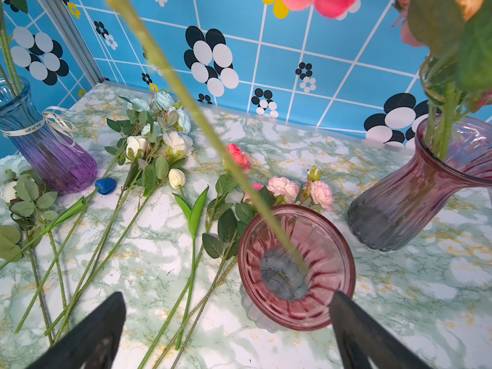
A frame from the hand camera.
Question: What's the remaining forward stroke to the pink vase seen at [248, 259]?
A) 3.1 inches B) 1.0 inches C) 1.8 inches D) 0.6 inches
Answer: A)

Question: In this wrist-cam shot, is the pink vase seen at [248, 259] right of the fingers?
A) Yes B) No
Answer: A)

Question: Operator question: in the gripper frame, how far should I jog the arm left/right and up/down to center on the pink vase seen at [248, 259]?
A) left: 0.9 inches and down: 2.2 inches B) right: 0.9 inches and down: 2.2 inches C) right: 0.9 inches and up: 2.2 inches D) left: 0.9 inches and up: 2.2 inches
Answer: B)

